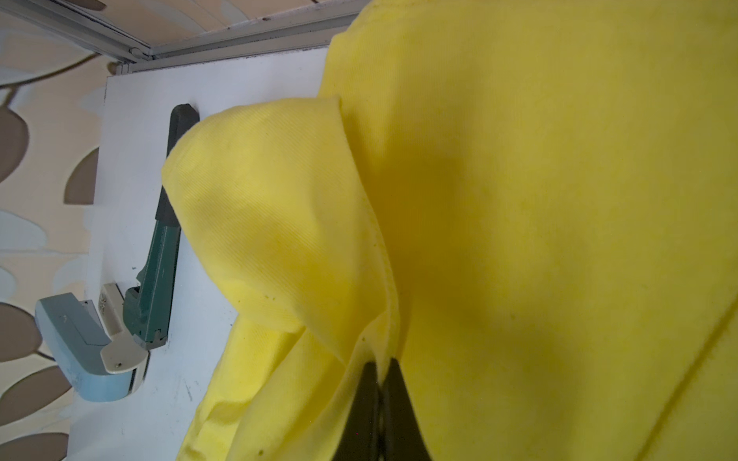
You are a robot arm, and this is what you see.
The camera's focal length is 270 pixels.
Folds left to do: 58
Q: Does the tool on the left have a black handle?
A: Yes, it does.
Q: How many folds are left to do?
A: 58 folds
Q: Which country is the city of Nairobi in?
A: Kenya
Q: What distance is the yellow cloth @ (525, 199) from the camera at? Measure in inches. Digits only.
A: 4
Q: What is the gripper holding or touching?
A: A yellow cloth
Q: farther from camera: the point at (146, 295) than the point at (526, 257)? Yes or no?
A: Yes.
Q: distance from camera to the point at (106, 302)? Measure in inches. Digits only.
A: 14
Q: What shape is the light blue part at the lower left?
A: It is curved like a hook.
